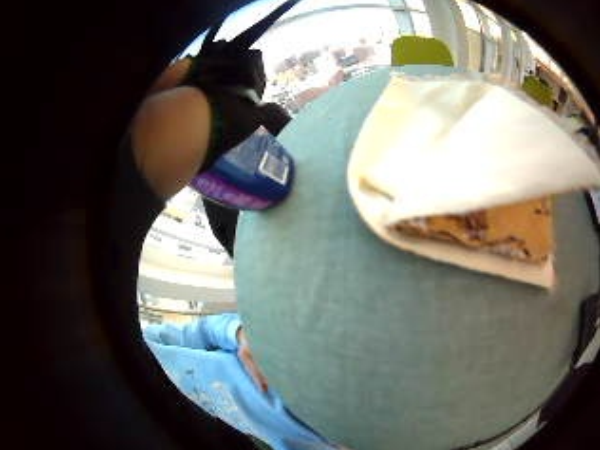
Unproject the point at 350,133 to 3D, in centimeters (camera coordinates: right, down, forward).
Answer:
(5.4, -11.3, 16.3)

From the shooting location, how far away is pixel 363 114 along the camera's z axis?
0.531 ft

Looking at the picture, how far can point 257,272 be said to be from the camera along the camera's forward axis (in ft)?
0.657

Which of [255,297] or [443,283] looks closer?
[443,283]

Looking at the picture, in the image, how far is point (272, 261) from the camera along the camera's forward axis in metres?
0.183

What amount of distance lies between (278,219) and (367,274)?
12.5cm

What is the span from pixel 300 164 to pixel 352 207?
0.349 ft

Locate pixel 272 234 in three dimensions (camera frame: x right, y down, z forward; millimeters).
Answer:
(-34, 11, 194)

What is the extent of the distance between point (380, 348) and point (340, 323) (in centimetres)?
3.9

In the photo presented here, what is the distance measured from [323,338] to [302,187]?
0.161 meters

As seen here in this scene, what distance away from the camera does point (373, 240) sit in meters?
0.109

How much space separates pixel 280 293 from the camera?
0.538ft

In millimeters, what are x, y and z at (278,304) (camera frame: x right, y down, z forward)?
(-29, 88, 162)

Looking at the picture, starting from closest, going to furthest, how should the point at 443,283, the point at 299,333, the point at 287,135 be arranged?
the point at 443,283
the point at 299,333
the point at 287,135

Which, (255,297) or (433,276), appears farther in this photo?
(255,297)

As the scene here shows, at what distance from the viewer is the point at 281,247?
0.177 metres

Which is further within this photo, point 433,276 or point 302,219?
point 302,219

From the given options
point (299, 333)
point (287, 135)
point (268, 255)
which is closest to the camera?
point (299, 333)

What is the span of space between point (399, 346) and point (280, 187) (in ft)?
0.637

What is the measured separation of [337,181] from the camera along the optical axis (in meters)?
0.151

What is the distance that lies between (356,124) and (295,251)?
0.171 m

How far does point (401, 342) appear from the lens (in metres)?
0.073

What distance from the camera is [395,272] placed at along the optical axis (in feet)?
0.296
